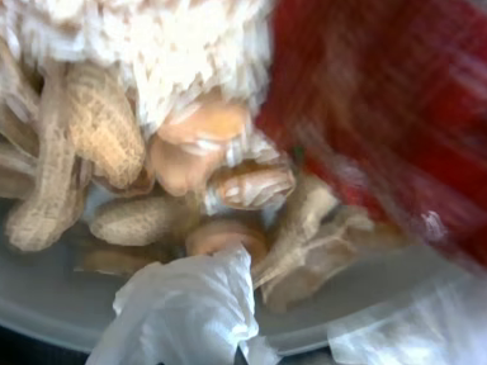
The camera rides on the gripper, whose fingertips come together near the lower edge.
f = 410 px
| the red wrapper near <434, 122> up/down offset (gripper frame) | Up by 5.7 centimeters. |
| the red wrapper near <434, 122> lateral displacement from the jaws | Right by 3.5 centimeters. |
